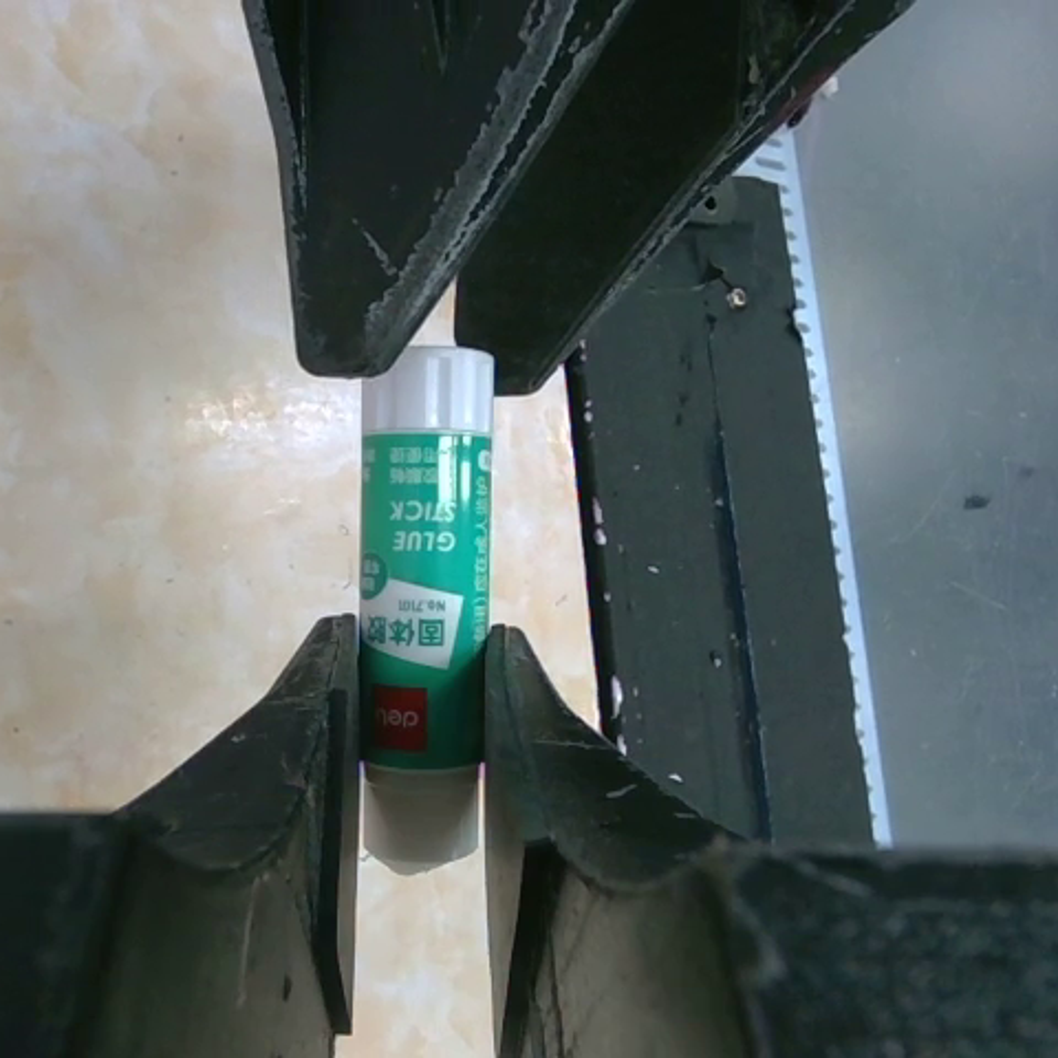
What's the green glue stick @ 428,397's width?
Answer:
1.8 cm
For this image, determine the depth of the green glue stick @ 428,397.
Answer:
13.2 cm
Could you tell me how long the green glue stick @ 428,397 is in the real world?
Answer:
7.4 cm
